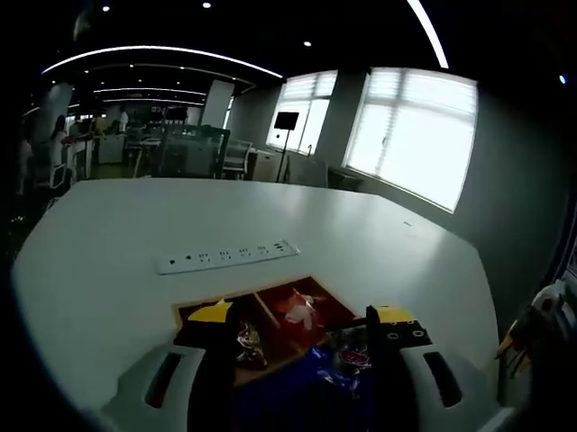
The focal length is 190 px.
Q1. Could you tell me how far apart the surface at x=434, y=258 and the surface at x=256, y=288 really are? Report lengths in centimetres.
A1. 69

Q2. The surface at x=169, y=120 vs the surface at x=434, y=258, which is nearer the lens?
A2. surface at x=434, y=258

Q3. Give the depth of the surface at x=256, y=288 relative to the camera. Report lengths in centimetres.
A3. 22

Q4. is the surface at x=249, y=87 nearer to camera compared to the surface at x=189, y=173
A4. nope

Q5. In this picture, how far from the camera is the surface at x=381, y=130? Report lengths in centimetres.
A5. 222

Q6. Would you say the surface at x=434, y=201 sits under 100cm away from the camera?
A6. nope

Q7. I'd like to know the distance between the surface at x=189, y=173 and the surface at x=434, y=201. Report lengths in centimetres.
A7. 237

